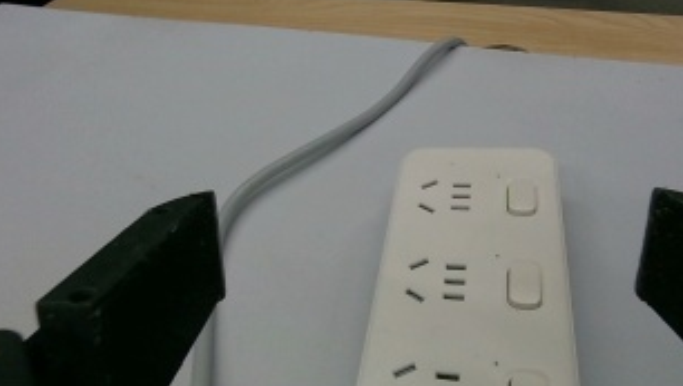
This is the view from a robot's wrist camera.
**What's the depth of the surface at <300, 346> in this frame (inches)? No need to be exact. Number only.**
8

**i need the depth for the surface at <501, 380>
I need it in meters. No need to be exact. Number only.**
0.15

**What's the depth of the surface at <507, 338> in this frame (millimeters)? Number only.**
158

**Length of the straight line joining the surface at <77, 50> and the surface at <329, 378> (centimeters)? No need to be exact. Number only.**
39

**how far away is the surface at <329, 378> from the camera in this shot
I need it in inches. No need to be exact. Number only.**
8

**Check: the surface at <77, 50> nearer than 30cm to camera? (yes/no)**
No.

